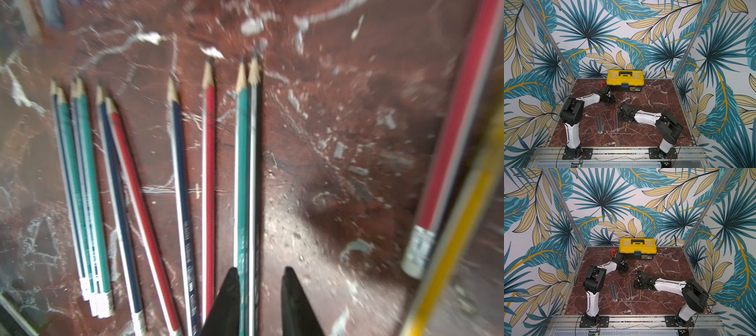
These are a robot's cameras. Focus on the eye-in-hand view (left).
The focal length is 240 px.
How far must you still advance to be level with the blurred yellow pencil located at (471, 208)?
Answer:
about 0.6 centimeters
What lateral offset do the fingertips have to make up to be aligned with the red pencil located at (461, 123)?
Answer:
right by 7.2 centimeters
How deep is the red pencil located at (461, 123) relative to the fingertips, in the gripper's pointing direction?
Answer:
about 1.9 centimeters
Say the move that gets the fingers lined up with the blurred yellow pencil located at (471, 208).
Answer:
right by 7.6 centimeters and up by 2.9 centimeters
